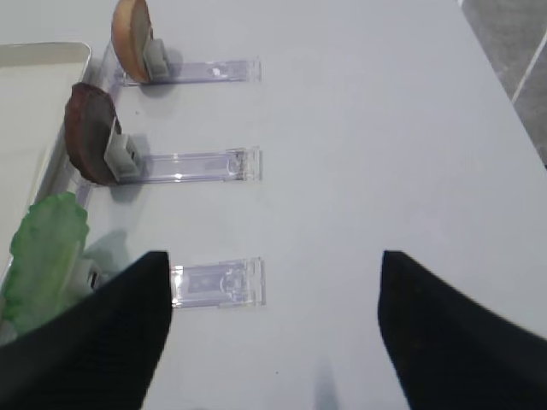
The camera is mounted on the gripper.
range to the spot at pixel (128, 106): 47.6 centimeters
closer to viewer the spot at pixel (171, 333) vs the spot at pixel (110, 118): the spot at pixel (171, 333)
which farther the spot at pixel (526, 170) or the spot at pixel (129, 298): the spot at pixel (526, 170)
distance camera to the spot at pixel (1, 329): 26.8 centimeters
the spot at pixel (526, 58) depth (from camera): 172.8 centimeters
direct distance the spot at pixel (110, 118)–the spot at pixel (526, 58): 184.4 centimeters
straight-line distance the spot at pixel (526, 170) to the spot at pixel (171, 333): 35.4 centimeters
